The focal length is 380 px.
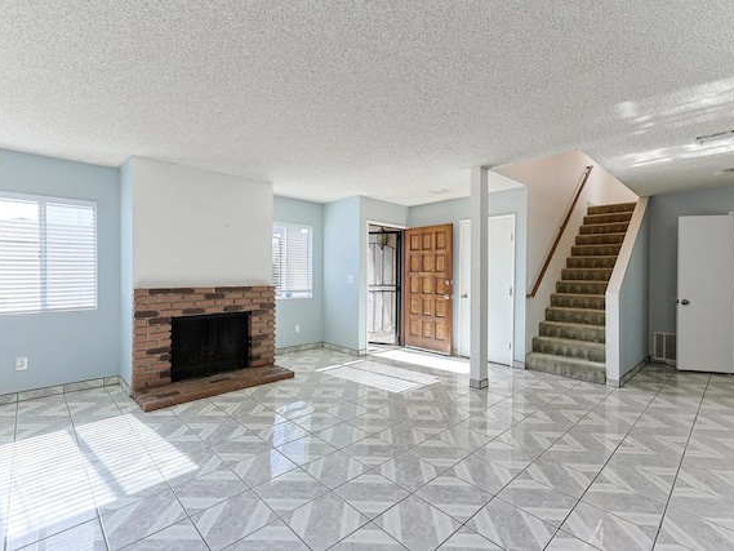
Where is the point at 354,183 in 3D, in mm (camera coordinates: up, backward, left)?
(1225, -5078, 173)

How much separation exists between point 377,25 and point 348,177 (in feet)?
9.57

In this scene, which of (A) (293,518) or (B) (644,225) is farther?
(B) (644,225)

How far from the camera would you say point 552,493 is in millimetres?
2238

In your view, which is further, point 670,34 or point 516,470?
point 516,470

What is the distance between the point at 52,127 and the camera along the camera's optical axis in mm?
3142

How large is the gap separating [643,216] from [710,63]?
12.6 ft

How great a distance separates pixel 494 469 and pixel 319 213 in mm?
4853

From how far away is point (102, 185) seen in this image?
13.9 ft

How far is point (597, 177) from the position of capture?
7.61 m

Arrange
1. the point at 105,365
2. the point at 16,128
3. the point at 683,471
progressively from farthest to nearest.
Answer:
the point at 105,365
the point at 16,128
the point at 683,471

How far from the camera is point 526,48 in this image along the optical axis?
2013 mm

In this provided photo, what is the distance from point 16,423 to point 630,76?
17.3 ft

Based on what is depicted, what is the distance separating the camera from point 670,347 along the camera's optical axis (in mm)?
5414

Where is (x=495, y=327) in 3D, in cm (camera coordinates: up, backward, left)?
(-74, -541, -184)

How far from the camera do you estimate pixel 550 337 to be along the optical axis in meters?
5.41

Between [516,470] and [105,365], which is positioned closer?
[516,470]

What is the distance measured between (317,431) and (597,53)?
3.15 m

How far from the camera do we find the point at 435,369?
5.14 m

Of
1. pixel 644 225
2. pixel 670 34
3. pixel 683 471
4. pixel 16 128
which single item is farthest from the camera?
pixel 644 225

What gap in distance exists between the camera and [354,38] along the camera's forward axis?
6.37ft

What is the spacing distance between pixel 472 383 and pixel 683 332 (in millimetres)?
3124

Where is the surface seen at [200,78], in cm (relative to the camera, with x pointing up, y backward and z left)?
(123, -236, 103)
